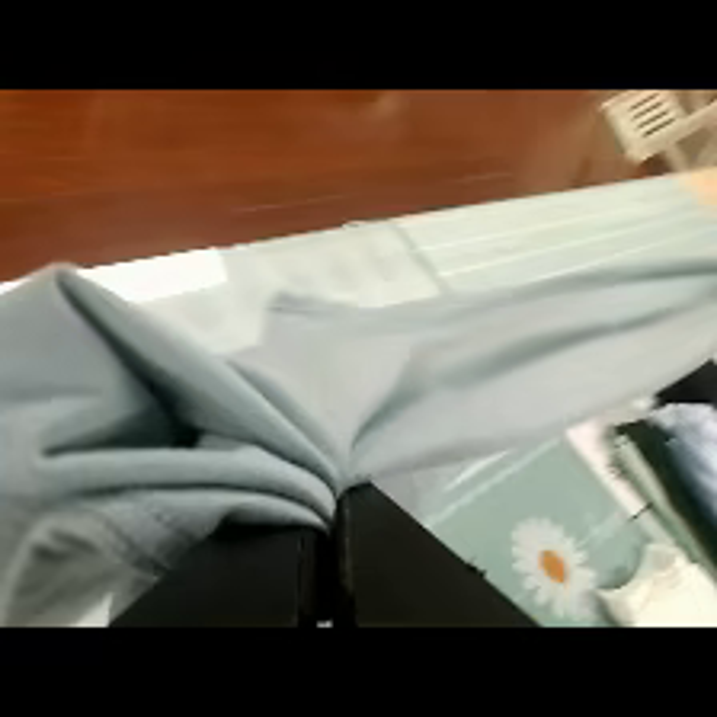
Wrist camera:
Could you estimate how far the surface at column 526, row 219 is from the camera in m? Answer in a sentence. The distance between the lens and the surface at column 526, row 219 is 1.37 meters.
Give the 3D distance separating the surface at column 328, row 270 and the surface at column 171, row 296. [m] Answer in a sentence. The Euclidean distance from the surface at column 328, row 270 to the surface at column 171, row 296 measures 0.24 meters.
Which is farther out, the surface at column 299, row 155 or the surface at column 171, row 296? Answer in a sentence. Of the surface at column 299, row 155 and the surface at column 171, row 296, the more remote from the camera is the surface at column 299, row 155.
